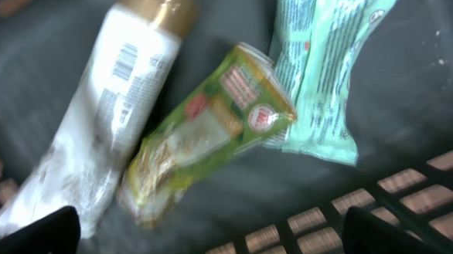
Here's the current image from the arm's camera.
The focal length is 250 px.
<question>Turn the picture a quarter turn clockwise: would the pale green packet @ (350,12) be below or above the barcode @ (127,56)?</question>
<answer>below</answer>
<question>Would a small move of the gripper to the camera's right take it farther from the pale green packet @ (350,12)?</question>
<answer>no</answer>
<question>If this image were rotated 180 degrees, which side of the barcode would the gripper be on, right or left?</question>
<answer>left</answer>
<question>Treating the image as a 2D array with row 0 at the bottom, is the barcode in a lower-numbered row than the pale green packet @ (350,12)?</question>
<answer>yes</answer>
